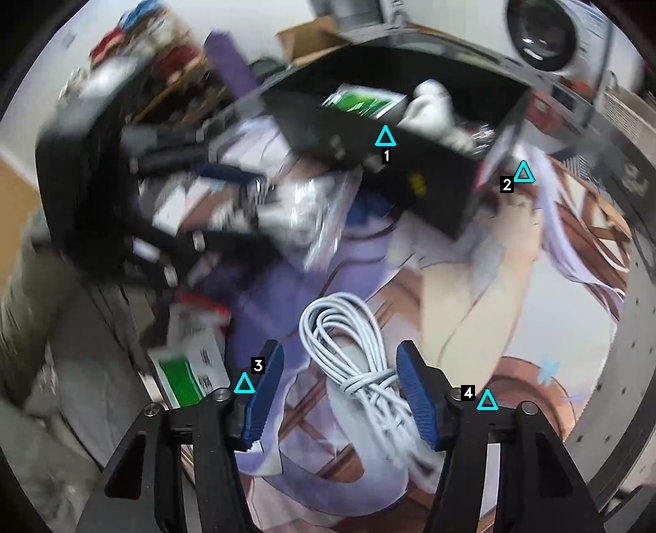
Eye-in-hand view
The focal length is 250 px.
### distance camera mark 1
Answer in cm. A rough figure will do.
Mark 1 sits about 11 cm away.

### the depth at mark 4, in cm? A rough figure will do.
It's roughly 11 cm from the lens.

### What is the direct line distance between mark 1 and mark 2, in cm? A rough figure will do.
Roughly 13 cm in a straight line.

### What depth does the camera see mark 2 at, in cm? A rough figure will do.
Looks like 14 cm.

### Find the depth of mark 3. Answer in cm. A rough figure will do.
8 cm, roughly.

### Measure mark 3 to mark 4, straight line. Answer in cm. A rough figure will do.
I get 12 cm.

